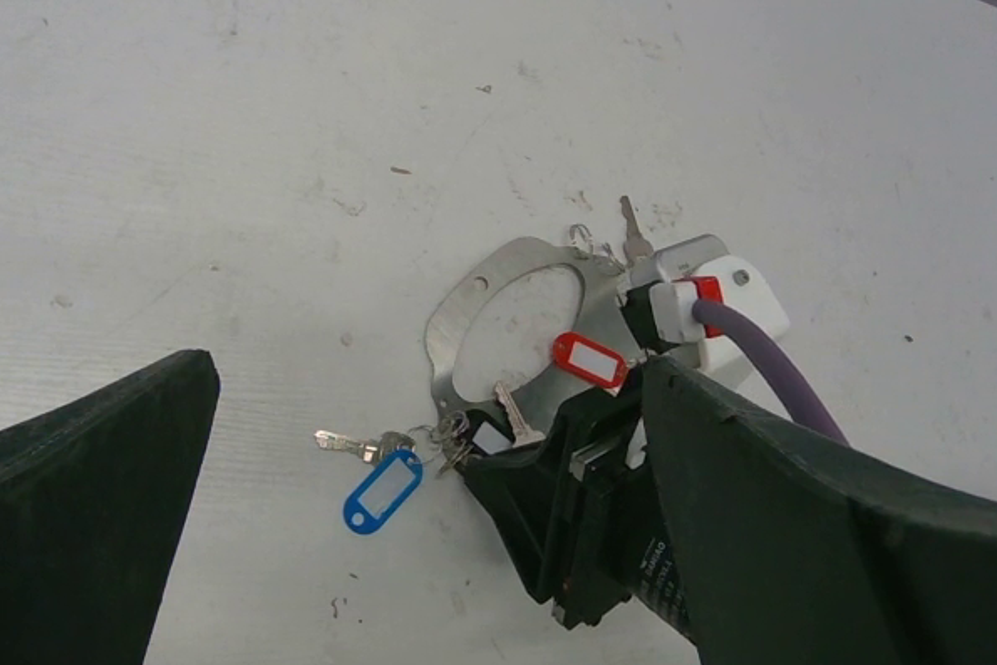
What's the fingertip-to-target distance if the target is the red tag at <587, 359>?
About 29.9 cm from the red tag at <587, 359>.
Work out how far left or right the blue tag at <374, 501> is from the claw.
3.4 cm to the left.
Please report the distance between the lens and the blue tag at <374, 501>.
The blue tag at <374, 501> sits about 36.2 cm away.
